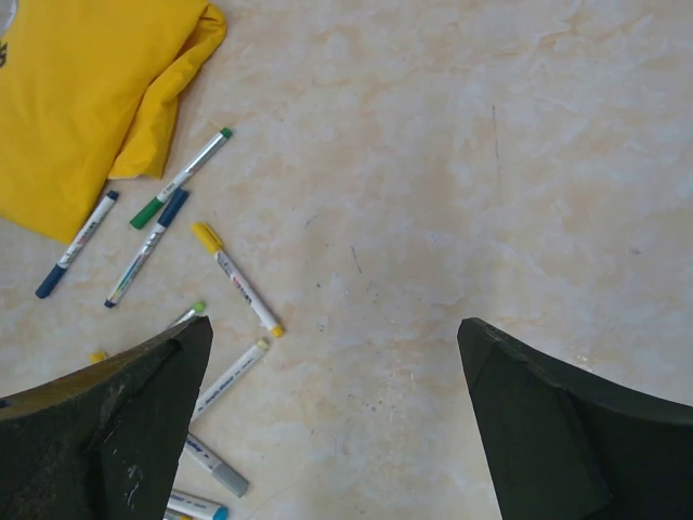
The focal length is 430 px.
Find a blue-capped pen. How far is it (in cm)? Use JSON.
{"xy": [179, 197], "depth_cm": 41.6}
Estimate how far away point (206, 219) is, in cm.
41.4
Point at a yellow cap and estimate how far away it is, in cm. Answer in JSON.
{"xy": [203, 232], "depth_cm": 40.0}
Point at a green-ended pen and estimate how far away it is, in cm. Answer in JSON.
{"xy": [147, 211], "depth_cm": 42.7}
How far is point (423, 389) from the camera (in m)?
0.32
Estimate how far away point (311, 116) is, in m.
0.40
